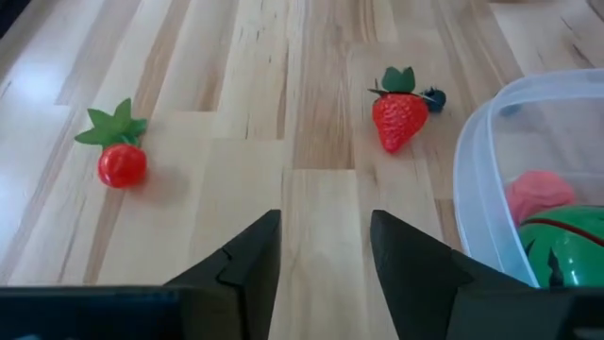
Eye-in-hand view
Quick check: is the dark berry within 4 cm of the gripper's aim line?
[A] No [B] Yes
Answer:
[A]
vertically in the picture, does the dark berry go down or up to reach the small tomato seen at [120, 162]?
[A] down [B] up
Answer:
[A]
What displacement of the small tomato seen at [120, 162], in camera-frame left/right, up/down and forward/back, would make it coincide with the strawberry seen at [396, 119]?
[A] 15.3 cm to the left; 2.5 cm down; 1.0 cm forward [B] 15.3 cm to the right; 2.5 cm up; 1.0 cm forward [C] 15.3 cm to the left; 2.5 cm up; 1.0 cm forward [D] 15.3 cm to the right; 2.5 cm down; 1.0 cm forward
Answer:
[B]
